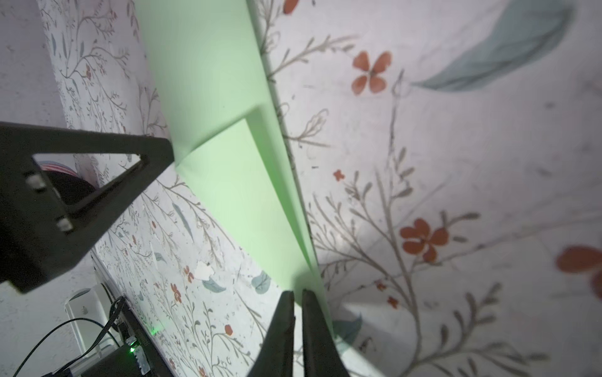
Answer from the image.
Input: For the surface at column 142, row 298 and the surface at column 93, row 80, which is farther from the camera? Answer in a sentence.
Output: Seen from the camera, of the surface at column 142, row 298 and the surface at column 93, row 80 the further one is the surface at column 142, row 298.
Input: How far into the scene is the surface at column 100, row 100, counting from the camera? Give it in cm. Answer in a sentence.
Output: The surface at column 100, row 100 appears at a camera distance of 22.1 cm.
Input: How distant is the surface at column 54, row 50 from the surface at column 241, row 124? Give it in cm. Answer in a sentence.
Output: A string stretched from the surface at column 241, row 124 to the surface at column 54, row 50 would measure 40.2 cm.
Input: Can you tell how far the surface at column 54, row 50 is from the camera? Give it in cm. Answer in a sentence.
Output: The distance from the camera to the surface at column 54, row 50 is 29.5 cm.
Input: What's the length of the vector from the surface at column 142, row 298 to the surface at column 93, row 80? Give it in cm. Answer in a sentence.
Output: The Euclidean distance from the surface at column 142, row 298 to the surface at column 93, row 80 measures 25.2 cm.
